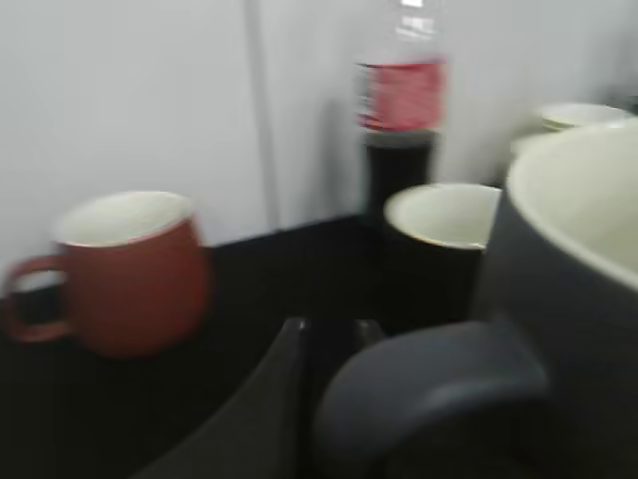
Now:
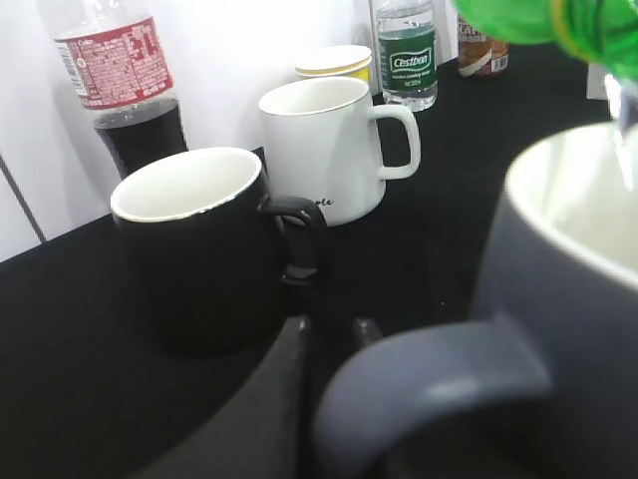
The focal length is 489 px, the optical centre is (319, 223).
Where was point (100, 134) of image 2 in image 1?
[361, 149]
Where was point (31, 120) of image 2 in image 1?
[301, 124]
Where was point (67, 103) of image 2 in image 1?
[331, 115]
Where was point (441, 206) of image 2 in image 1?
out of view
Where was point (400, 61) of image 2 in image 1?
out of view
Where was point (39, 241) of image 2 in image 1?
[273, 227]
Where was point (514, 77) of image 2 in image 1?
out of view
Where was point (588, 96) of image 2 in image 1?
out of view
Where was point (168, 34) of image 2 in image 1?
hidden
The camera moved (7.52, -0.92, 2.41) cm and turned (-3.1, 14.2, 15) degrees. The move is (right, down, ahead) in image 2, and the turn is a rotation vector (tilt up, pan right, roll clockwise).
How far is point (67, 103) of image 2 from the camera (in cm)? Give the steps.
Match in image 1: (331, 115)
Lens distortion: small
Corrected for the turn = (331, 115) rotated by (3.1, -14.2, -15) degrees = (175, 100)
Disparity in x = 175 - 67 = 108 px
Pixels from centre = 175 - 319 = -144 px
Depth = (focal length * move right - pixels from centre * move ahead) / disparity = (489 * 7.52 - (-144) * 2.41) / 108 = (3677.28 - (-347.04)) / 108 = 4024.32 / 108 = 37.3 cm
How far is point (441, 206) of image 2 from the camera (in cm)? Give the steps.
Match in image 1: out of view, so can't triangulate
Depth by eye: about 35.0 cm
